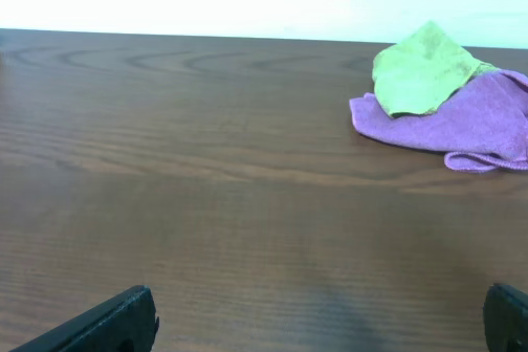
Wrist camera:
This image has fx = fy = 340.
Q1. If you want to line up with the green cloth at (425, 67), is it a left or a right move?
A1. right

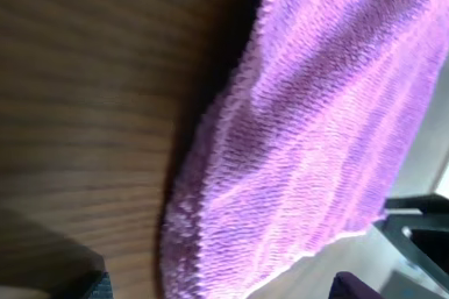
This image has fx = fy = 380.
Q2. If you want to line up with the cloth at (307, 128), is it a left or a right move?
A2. right

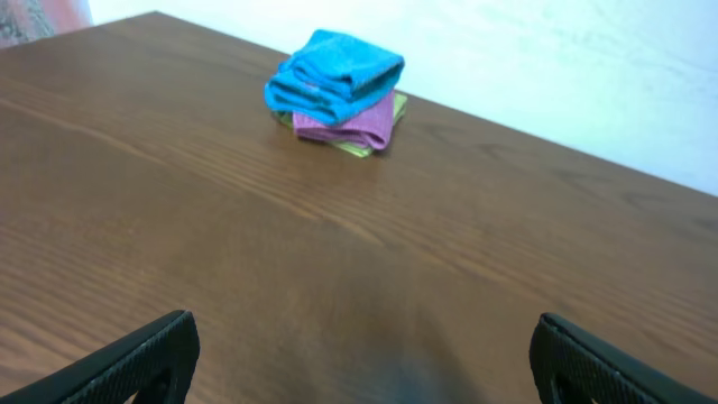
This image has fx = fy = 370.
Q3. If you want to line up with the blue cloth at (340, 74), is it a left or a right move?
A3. left

